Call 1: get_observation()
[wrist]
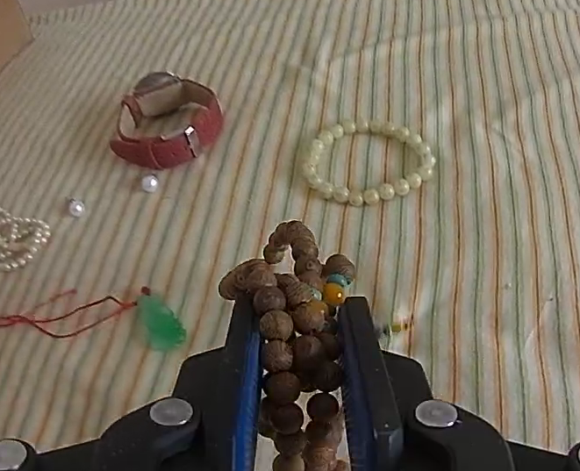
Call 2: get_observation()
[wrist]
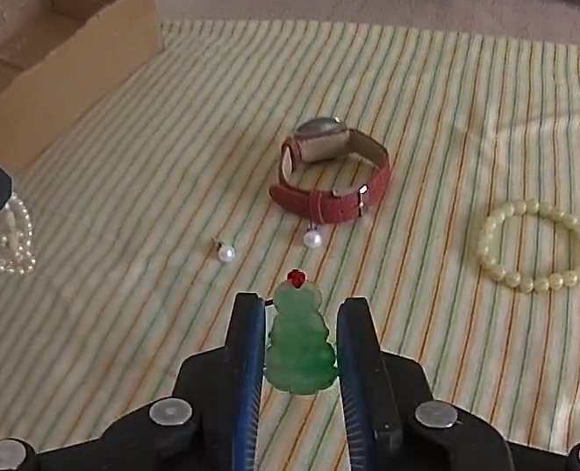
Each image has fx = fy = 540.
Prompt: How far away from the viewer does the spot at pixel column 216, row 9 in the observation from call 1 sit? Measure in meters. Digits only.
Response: 0.372

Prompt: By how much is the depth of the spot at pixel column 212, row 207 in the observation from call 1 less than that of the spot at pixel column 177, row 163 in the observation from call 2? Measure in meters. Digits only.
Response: 0.045

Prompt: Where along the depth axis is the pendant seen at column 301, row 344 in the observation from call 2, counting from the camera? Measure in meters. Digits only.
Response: 0.118

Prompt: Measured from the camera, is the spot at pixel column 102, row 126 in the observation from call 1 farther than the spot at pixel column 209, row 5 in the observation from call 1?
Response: no

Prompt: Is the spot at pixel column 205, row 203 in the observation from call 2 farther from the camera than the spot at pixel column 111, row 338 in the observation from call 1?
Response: yes

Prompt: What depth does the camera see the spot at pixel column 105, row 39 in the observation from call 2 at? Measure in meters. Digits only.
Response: 0.335

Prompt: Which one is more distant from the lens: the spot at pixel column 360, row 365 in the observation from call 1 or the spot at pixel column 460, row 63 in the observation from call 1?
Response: spot at pixel column 460, row 63 in the observation from call 1

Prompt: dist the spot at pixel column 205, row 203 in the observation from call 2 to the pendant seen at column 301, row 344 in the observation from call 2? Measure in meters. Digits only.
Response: 0.185

